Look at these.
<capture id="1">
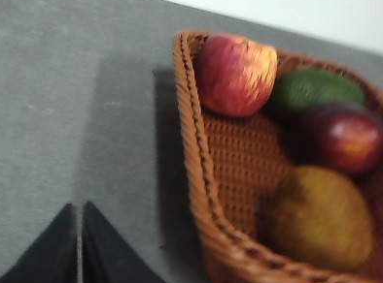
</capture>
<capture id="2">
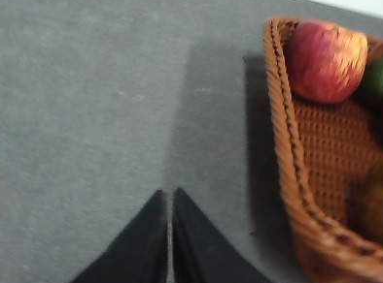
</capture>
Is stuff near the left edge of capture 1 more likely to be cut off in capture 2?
no
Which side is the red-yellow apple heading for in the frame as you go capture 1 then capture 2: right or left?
right
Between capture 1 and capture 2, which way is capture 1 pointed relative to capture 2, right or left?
right
